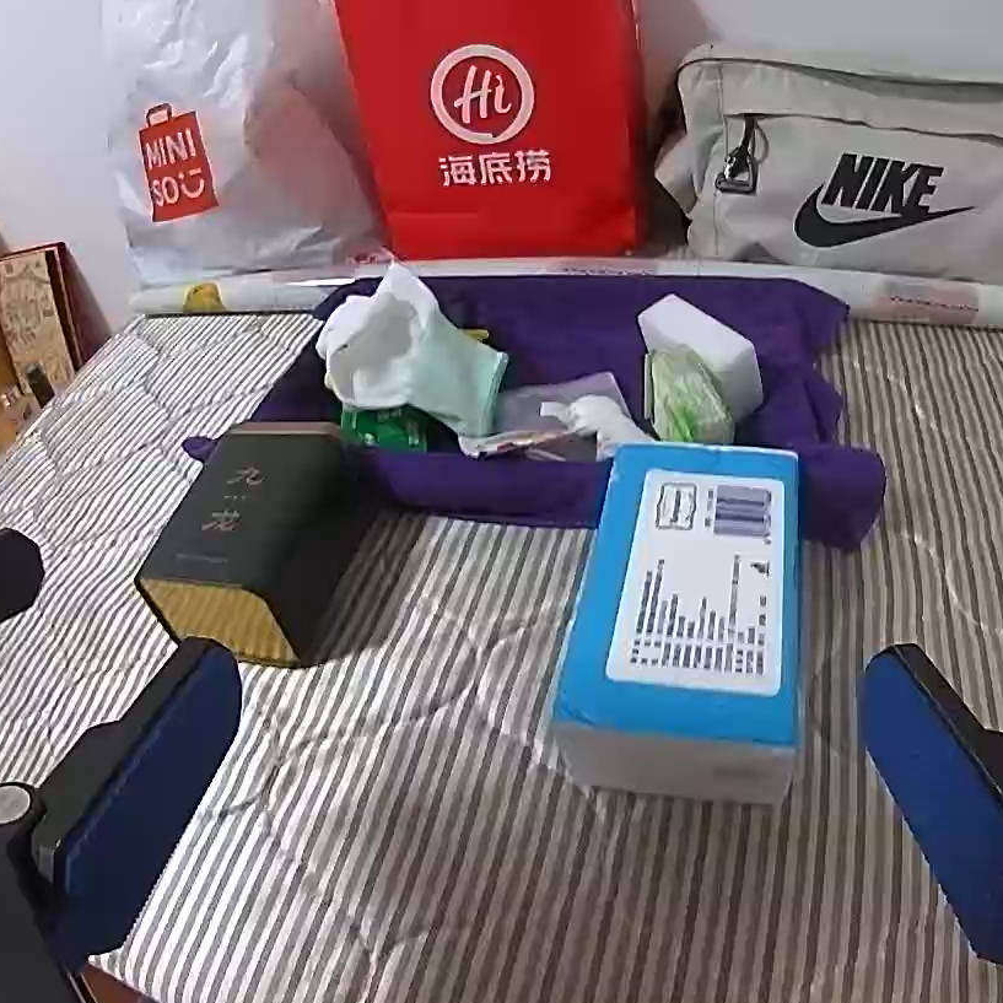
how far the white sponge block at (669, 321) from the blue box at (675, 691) Around 25.7 centimetres
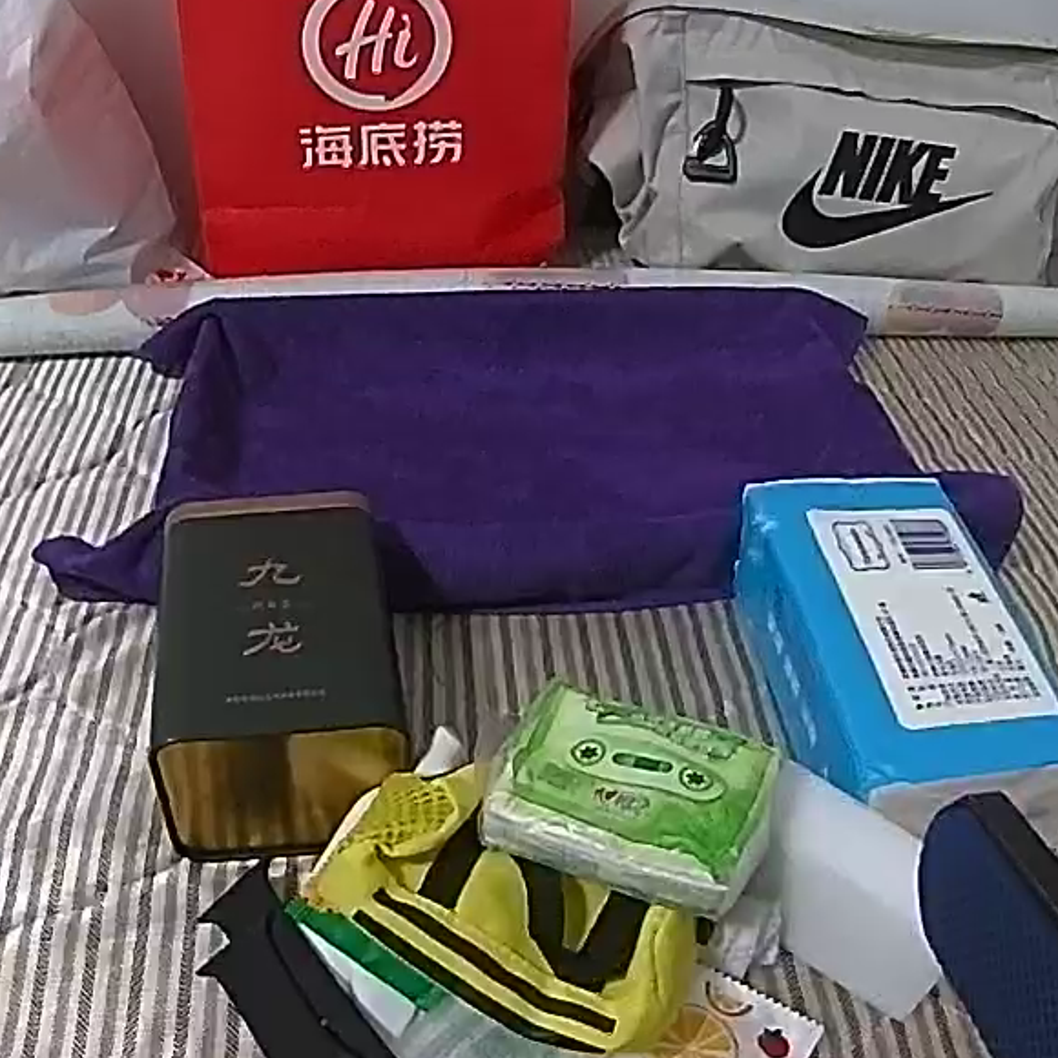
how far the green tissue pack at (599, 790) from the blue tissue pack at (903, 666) Around 12.5 centimetres
